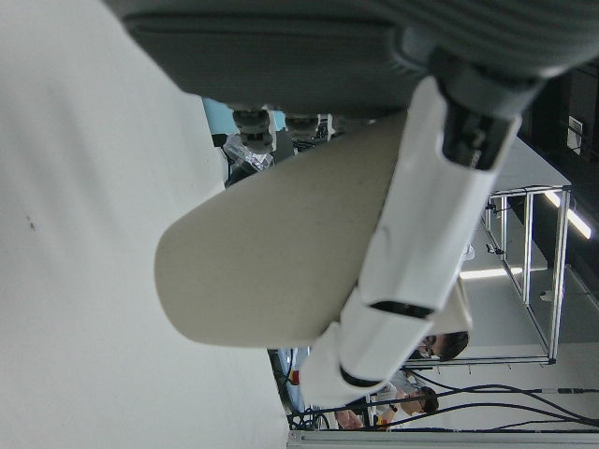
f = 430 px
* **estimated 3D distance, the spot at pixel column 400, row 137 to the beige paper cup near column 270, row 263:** 5.3 cm
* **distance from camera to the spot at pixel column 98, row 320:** 32.8 cm
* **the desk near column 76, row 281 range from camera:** 31.0 cm
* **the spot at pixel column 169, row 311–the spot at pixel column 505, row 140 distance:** 11.3 cm
